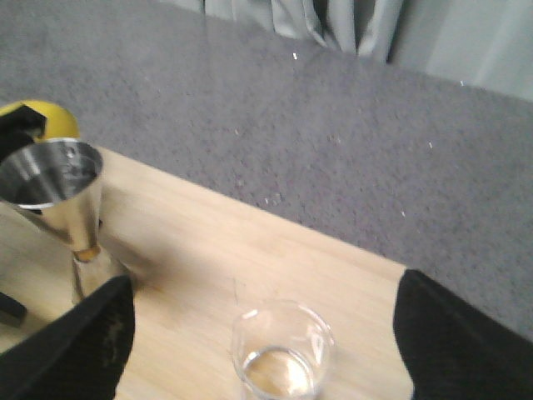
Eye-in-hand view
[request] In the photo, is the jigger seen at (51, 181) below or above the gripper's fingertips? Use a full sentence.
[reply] In the photo, the jigger seen at (51, 181) is above the gripper's fingertips.
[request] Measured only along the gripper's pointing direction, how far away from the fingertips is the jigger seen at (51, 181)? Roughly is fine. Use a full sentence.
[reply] Along where the gripper points, the separation between its tips and the jigger seen at (51, 181) is 0.08 meters.
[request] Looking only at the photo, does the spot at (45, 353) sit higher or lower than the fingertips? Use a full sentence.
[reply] In the photo, the spot at (45, 353) appears lower than the fingertips.
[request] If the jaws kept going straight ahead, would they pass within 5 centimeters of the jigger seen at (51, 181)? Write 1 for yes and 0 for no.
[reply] 0
